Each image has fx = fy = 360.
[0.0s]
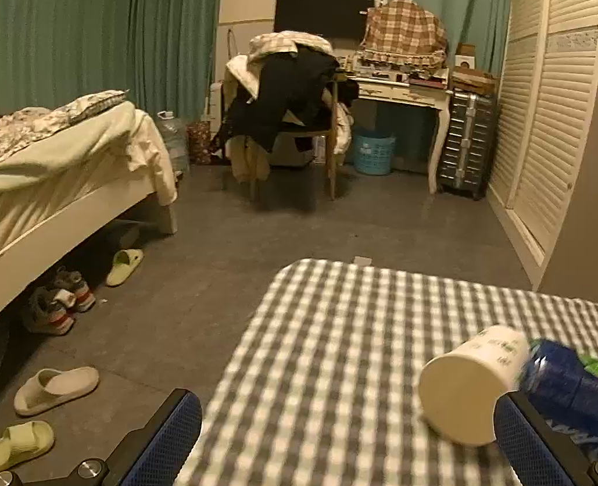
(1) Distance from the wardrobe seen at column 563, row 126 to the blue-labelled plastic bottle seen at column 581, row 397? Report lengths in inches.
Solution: 58.7 inches
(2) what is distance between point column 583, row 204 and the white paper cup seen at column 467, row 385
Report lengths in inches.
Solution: 48.5 inches
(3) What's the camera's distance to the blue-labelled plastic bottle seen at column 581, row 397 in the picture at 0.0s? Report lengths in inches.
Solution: 6.5 inches
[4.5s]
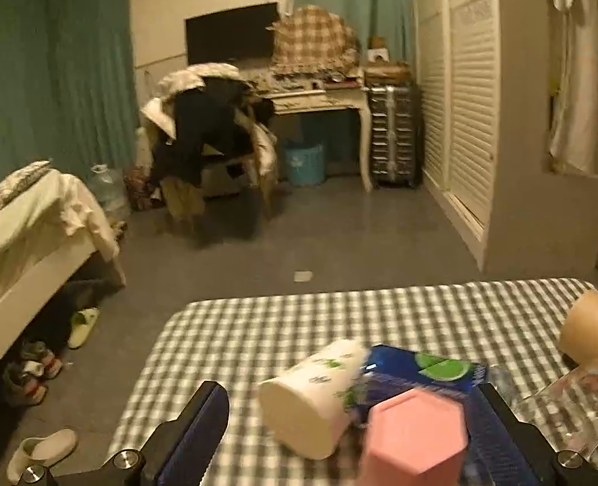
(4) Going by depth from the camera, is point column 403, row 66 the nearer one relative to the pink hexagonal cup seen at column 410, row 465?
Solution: No
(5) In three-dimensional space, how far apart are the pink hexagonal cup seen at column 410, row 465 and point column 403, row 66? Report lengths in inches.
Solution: 93.9 inches
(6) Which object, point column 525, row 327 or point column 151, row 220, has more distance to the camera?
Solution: Point column 151, row 220
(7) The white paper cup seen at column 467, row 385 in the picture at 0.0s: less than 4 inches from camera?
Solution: No
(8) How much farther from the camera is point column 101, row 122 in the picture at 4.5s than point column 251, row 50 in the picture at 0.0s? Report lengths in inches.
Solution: 53.4 inches
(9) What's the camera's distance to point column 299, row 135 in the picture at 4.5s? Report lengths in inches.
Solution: 105.7 inches
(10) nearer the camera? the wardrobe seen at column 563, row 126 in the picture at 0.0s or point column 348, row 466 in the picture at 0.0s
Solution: Point column 348, row 466 in the picture at 0.0s
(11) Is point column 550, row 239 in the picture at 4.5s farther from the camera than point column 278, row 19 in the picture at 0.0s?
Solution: No
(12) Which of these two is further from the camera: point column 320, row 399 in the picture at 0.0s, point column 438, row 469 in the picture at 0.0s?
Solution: Point column 320, row 399 in the picture at 0.0s
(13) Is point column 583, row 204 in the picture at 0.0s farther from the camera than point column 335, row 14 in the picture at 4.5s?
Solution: No
